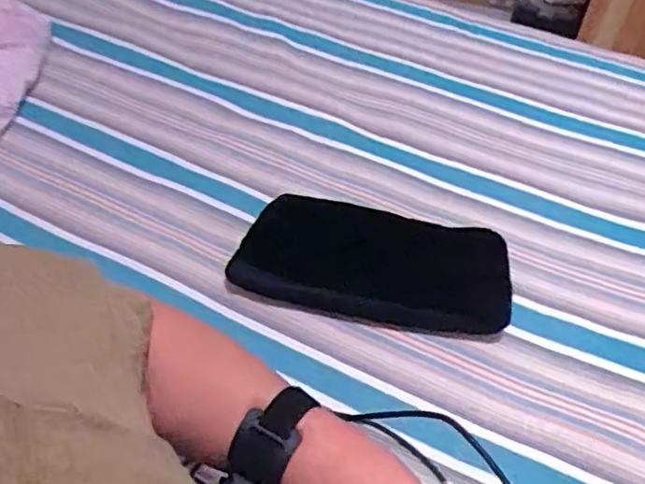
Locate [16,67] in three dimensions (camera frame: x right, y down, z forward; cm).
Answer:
(-52.3, -29.8, 107.5)

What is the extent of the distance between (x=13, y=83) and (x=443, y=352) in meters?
0.849

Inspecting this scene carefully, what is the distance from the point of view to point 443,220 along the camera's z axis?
0.772 m

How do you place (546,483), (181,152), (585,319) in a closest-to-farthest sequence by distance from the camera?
(546,483), (585,319), (181,152)

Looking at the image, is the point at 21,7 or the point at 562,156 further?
the point at 21,7

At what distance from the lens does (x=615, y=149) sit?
0.846 meters

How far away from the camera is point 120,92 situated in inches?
40.82

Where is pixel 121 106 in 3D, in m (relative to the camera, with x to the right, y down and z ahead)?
(-0.325, -0.218, 1.017)

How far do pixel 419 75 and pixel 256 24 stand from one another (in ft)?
1.118

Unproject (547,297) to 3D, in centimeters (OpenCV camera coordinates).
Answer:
(25.1, 6.2, 70.3)

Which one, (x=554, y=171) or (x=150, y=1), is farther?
(x=150, y=1)

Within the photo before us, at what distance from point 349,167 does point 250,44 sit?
1.180ft

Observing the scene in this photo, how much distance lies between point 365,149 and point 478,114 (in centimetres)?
16.6

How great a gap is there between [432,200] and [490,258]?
13.6cm

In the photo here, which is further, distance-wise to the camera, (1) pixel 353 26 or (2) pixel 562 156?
(1) pixel 353 26

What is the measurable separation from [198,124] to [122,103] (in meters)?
0.153

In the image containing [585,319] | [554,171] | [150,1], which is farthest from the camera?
[150,1]

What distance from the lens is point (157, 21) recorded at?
123.7 cm

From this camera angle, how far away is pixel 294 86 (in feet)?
3.333

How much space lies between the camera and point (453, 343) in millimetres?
667

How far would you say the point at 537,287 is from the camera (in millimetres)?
709

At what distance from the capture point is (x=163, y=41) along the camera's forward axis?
1.181m

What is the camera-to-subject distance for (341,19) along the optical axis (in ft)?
3.934
